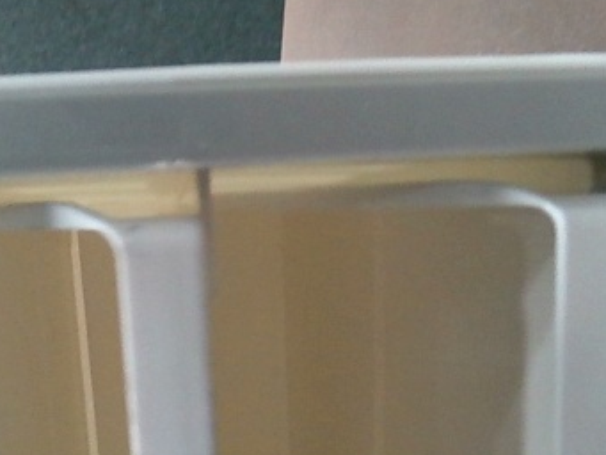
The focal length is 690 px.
Q: Between the spot at x=502, y=253 and the spot at x=365, y=443, how far is it, in inches? Use a full sentence.
A: The direct distance between the spot at x=365, y=443 and the spot at x=502, y=253 works out to 4.9in.
Q: Between the spot at x=594, y=443 and the spot at x=580, y=205, how far is it, in inches? Use a full sentence.
A: The direct distance between the spot at x=580, y=205 and the spot at x=594, y=443 works out to 1.5in.
Q: Between the spot at x=542, y=406 and the spot at x=567, y=219, how far is it, in inches? Use a full sentence.
A: The direct distance between the spot at x=567, y=219 and the spot at x=542, y=406 works out to 1.3in.
Q: If you measured from the camera, would the spot at x=580, y=205 or the spot at x=365, y=443 be closer? Use a full sentence.
A: Looking at the spot at x=580, y=205 and the spot at x=365, y=443, what sits nearer the lens is the spot at x=580, y=205.
Q: Compute the depth difference, the spot at x=502, y=253 minus the spot at x=182, y=203. I need it in inches. Use a full sentence.
A: In this image, the spot at x=502, y=253 is behind the spot at x=182, y=203 by roughly 1.4in.
Q: So how far away from us is the spot at x=594, y=443 in this picture, in inches? Use a full sentence.
A: From the lens, the spot at x=594, y=443 is about 4.3in away.
Q: Tell me the distance between the camera and the spot at x=567, y=219. I need it in inches. Use a full sentence.
A: The depth of the spot at x=567, y=219 is 4.3in.
Q: What is the depth value of the spot at x=542, y=406, in inches? Use a full sentence.
A: The spot at x=542, y=406 is at a depth of 4.6in.
